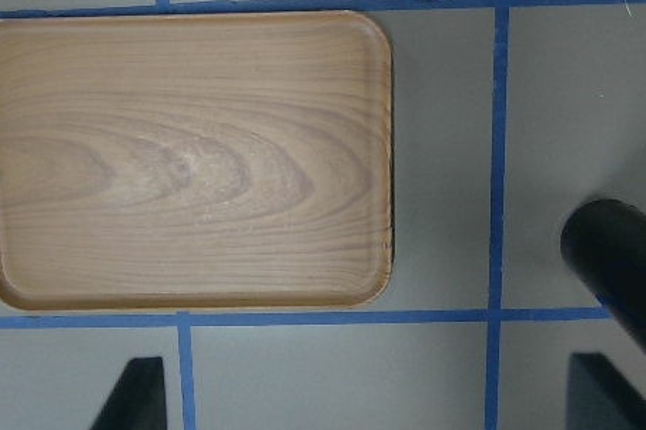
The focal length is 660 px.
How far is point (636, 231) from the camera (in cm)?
43.1
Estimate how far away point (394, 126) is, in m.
0.490
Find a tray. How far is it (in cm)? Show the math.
Pixel: (171, 161)
Endpoints: (175, 17), (180, 308)
Size in pixels = sqrt((180 - 175)^2 + (308 - 17)^2) = 291 px
Physical size: about 22.4 cm
Distance from the camera = focal length * physical size / size in pixels = 660 * 22.4 / 291 = 50.8 cm
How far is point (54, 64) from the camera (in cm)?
48.6
